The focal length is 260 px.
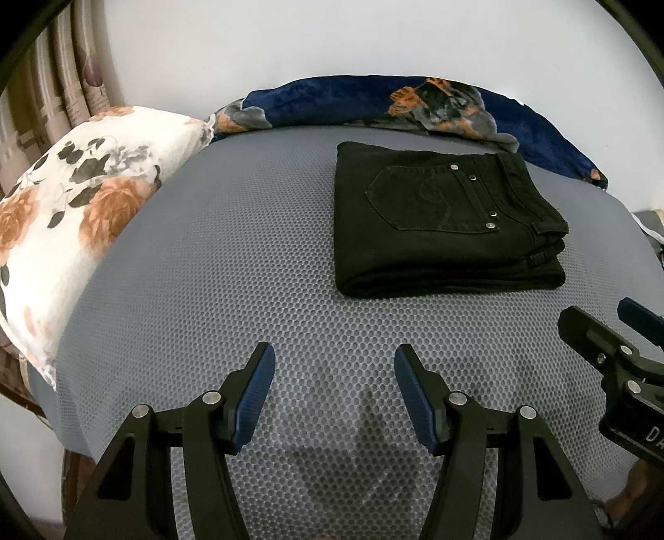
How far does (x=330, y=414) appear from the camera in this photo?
0.527 ft

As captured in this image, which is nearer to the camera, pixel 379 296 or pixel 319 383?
pixel 319 383

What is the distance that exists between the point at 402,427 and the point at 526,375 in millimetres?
118

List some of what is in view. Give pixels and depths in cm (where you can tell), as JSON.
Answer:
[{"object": "grey mesh mattress", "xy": [249, 291]}, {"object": "white floral pillow", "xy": [70, 216]}, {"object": "dark blue floral blanket", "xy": [373, 104], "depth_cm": 40.2}]

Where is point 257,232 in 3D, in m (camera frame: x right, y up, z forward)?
(-0.083, 0.053, 0.273)

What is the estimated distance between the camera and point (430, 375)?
90 mm

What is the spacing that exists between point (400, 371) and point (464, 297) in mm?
137

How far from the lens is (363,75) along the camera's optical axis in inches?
15.31

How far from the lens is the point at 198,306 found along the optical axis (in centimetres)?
21.9

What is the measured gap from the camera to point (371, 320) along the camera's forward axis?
0.669 ft

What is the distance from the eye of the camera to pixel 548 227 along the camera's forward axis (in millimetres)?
179

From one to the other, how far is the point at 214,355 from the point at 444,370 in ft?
0.599

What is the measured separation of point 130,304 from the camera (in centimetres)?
22.3

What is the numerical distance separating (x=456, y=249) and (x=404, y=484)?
18.6cm

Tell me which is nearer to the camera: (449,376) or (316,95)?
(449,376)

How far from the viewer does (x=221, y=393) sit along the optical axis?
77 millimetres

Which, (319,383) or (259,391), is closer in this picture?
(259,391)

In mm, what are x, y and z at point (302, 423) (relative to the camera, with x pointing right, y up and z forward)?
(-21, -99, 157)
